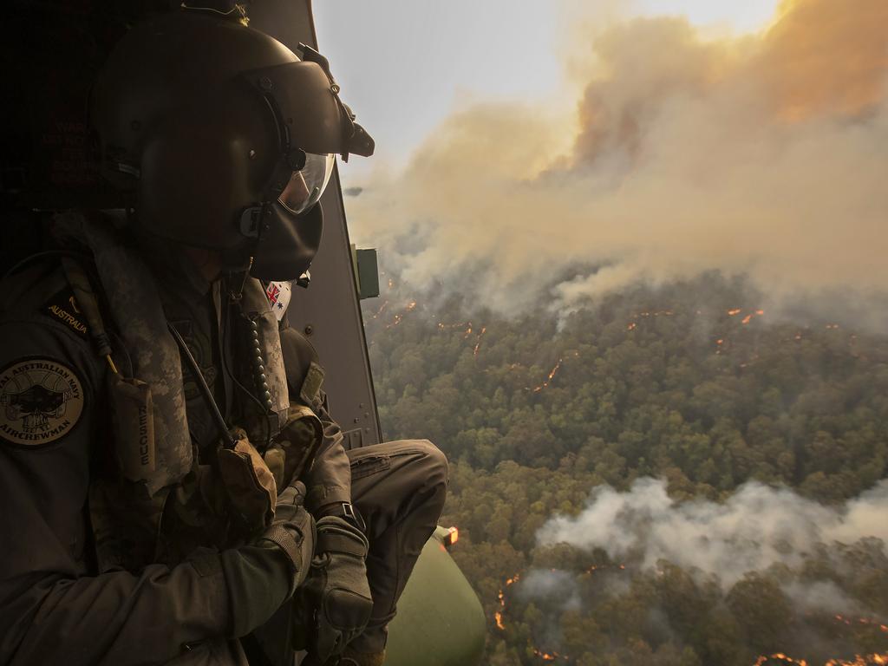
| dist the spot at (253, 181) to the flight helmet near (223, 137) | 55 mm. |
| dist the tactical vest near (155, 415) to the helmet visor near (307, 183) | 321 mm. |
| dist the camouflage glove near (292, 532) to the trouser leg near (395, 519) | 213 mm. |
| dist the spot at (317, 133) to the spot at (202, 503) | 422 mm. |
| distance camera to the camouflage glove near (292, 532) | 694 mm. |
| distance camera to the flight helmet near (223, 137) | 648 mm. |
| farther from camera (the spot at (3, 362) vs the trouser leg near (395, 519)) | The trouser leg near (395, 519). |
| the tactical vest near (155, 415) observed depth | 626 mm. |
